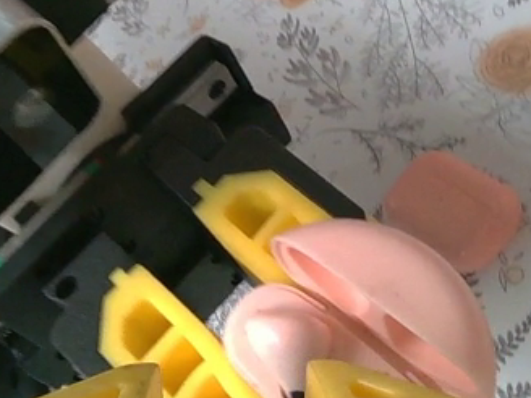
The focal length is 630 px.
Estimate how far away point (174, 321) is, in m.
0.14
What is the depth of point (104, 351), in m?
0.14
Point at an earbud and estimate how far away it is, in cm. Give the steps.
Position in the image: (284, 340)
Edges: (268, 368), (329, 328)
Apparent span = sqrt((329 - 268)**2 + (368 - 328)**2) = 73 px
Actual span ~ 1.3 cm
Distance from the camera = focal length * actual span / apparent span = 630 * 1.3 / 73 = 11.2 cm
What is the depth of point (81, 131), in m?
0.14
